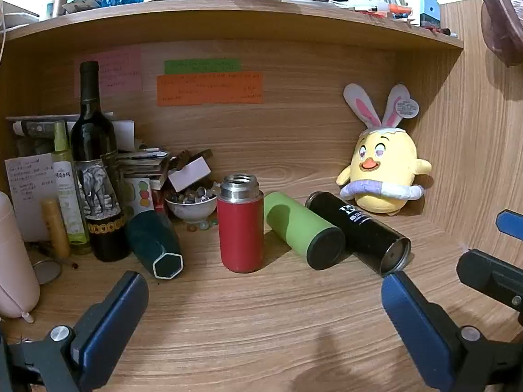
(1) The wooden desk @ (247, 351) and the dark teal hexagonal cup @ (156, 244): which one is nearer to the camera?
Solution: the wooden desk
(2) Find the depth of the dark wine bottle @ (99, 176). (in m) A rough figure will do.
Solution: approx. 0.34 m
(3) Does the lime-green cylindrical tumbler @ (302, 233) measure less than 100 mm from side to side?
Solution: yep
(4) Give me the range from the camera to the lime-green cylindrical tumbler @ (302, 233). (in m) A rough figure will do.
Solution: approx. 0.38 m
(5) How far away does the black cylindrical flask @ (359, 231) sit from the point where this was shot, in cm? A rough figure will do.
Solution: approx. 38 cm
